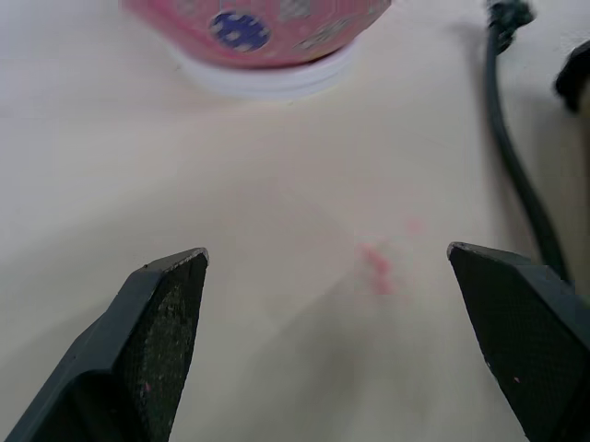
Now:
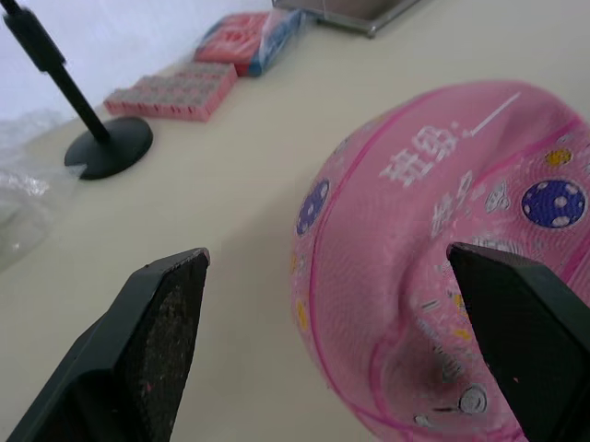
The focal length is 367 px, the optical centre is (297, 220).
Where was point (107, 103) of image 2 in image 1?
out of view
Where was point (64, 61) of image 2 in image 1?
out of view
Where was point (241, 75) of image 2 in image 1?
out of view
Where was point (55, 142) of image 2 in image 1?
out of view
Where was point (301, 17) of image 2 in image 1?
out of view
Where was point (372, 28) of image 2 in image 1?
out of view
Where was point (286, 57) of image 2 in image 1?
out of view
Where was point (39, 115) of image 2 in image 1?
out of view
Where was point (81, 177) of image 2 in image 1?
out of view
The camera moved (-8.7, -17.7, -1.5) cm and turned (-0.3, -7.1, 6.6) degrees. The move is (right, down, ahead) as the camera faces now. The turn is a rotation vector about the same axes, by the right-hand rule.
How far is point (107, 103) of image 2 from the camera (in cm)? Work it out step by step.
In image 1: out of view, so can't triangulate
Depth by eye ≈ 44.7 cm
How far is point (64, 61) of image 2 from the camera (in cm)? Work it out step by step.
In image 1: out of view, so can't triangulate
Depth by eye ≈ 33.5 cm
